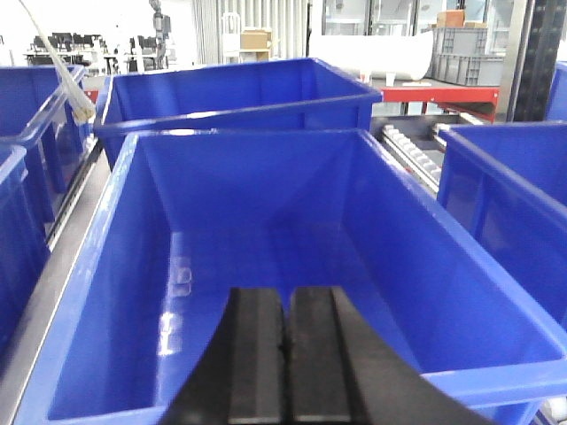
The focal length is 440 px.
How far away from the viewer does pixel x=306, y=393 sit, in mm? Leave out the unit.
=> 75
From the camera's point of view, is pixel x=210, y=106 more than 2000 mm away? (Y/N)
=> N
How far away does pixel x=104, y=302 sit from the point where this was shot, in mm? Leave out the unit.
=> 370
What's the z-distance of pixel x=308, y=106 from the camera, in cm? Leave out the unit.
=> 71.6
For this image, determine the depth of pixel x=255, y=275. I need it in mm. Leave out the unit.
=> 616
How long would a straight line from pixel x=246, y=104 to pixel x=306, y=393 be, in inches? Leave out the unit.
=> 41.6
